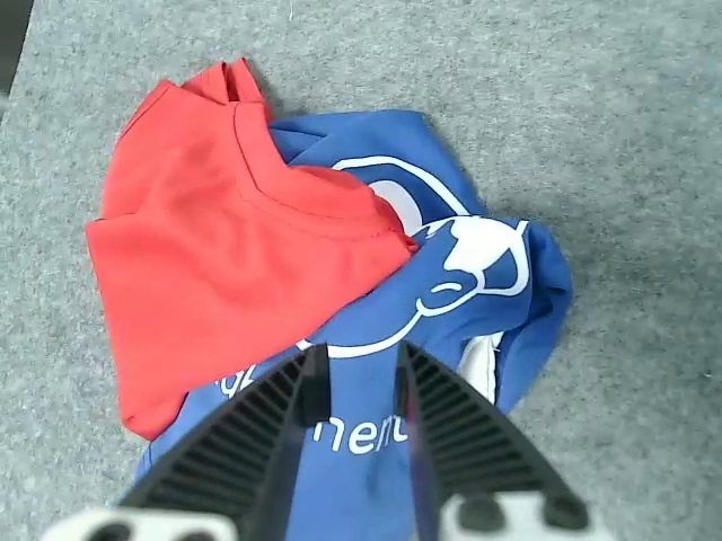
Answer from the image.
how far between the red shirt seen at <227, 249> and the blue shirt seen at <474, 259>
Answer in a sentence. -> The straight-line distance between the red shirt seen at <227, 249> and the blue shirt seen at <474, 259> is 10.4 cm.
From where this photo was taken, how far away is the red shirt seen at <227, 249>? Answer in a sentence. -> Judging by eye, the red shirt seen at <227, 249> is 22.0 cm from the camera.
The blue shirt seen at <474, 259> or the spot at pixel <457, 205>: which one is nearer the camera? Answer in a sentence. -> Comparing the blue shirt seen at <474, 259> with the spot at pixel <457, 205>, the nearer to the camera is the blue shirt seen at <474, 259>.
The spot at pixel <231, 371> or the spot at pixel <421, 129>, farther from camera? Answer in a sentence. -> Of the spot at pixel <231, 371> and the spot at pixel <421, 129>, the more remote from the camera is the spot at pixel <421, 129>.
Less than 13 cm between the lens and the spot at pixel <555, 302>? Yes or no? -> no
Tell me the distance between the spot at pixel <231, 371> and the spot at pixel <494, 106>. Answer in a sentence. -> The Euclidean distance from the spot at pixel <231, 371> to the spot at pixel <494, 106> measures 19.4 cm.
How far is the spot at pixel <494, 106> from me, looking through this camera? Answer in a sentence. -> In this image, the depth of the spot at pixel <494, 106> is roughly 27.8 cm.
